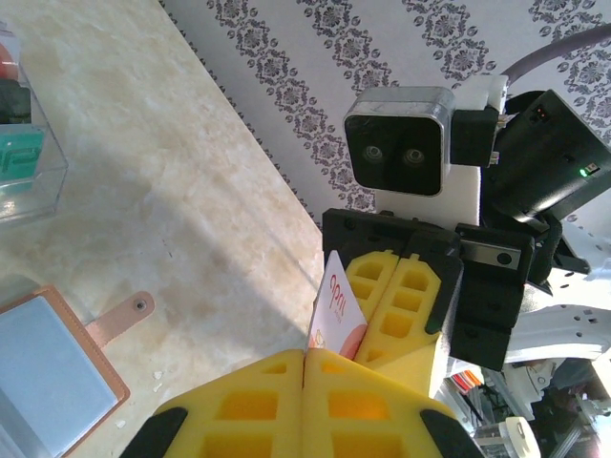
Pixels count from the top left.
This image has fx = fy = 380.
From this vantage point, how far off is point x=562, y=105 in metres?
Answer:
0.195 meters
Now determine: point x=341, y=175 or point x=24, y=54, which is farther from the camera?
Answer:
Point x=341, y=175
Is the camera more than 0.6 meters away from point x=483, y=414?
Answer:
Yes
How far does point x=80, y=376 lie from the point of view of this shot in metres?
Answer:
0.261 meters
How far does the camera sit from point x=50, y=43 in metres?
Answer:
0.385 meters
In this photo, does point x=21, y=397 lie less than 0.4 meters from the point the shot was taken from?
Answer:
Yes
